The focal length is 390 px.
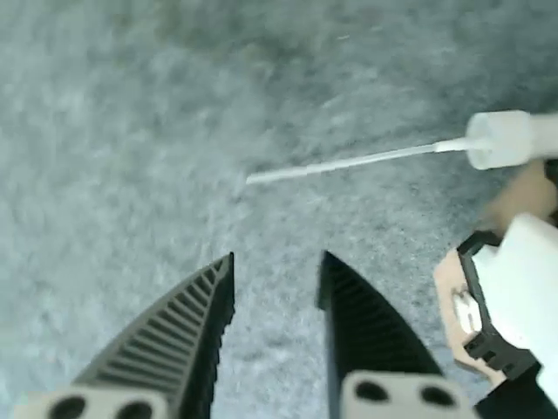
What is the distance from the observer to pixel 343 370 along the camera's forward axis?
83 mm

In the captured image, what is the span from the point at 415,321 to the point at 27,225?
0.20 m

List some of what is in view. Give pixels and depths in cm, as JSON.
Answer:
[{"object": "grey worktop", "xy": [131, 113], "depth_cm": 16.2}]

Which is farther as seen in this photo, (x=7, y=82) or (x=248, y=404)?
(x=248, y=404)

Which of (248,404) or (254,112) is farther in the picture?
(248,404)

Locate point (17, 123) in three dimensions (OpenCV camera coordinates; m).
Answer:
(-0.107, -0.037, 0.161)

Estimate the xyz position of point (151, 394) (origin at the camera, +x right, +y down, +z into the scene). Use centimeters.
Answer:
(-2.3, 3.3, 7.1)

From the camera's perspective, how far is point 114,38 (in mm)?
150

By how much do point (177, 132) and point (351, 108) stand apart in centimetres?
7.4

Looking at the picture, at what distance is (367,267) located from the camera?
0.20m

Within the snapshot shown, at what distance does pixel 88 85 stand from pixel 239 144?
0.208 feet

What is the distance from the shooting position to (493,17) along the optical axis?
6.12 inches

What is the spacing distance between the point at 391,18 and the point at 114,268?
165 millimetres

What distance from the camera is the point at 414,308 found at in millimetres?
211

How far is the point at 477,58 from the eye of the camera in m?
0.16

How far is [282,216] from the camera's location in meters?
0.18

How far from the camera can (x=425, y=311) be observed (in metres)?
0.21
